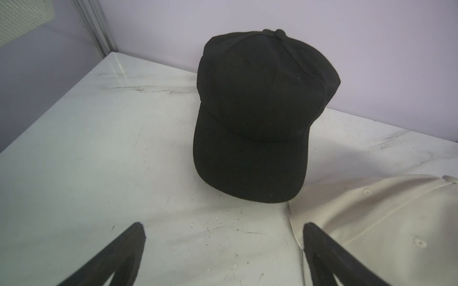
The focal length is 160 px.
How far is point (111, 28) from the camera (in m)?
0.368
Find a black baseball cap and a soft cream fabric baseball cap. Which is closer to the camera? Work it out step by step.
Black baseball cap: at (268, 81), depth ≈ 19.1 cm
Soft cream fabric baseball cap: at (392, 218), depth ≈ 15.3 cm
Depths: 15.3 < 19.1
Closer to the camera: soft cream fabric baseball cap
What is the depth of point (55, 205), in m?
0.208
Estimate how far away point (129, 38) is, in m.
0.378
